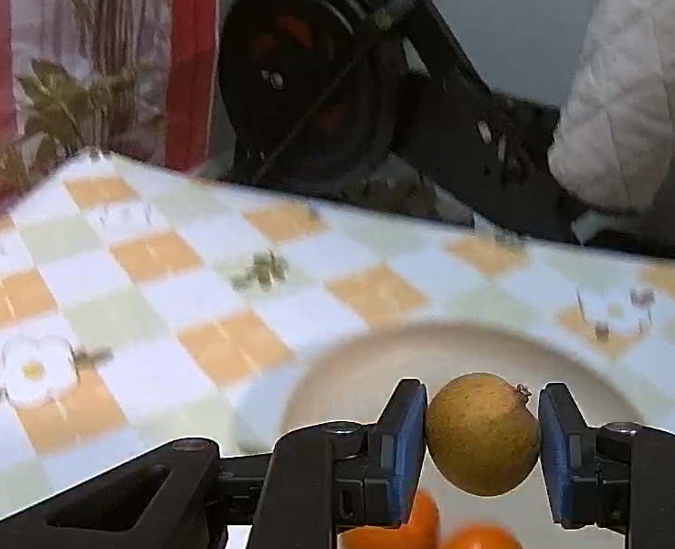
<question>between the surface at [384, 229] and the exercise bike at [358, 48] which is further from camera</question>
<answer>the exercise bike at [358, 48]</answer>
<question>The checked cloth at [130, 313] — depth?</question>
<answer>approximately 42.4 centimetres</answer>
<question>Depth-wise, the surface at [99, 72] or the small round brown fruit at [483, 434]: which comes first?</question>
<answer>the small round brown fruit at [483, 434]</answer>
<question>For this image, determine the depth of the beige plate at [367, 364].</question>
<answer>approximately 37.9 centimetres</answer>
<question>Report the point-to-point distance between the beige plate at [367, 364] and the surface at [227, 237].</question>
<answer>approximately 17.9 centimetres</answer>
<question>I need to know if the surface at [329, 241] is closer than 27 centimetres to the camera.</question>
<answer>nope</answer>
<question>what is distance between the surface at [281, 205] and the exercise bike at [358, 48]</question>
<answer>approximately 74.0 centimetres</answer>
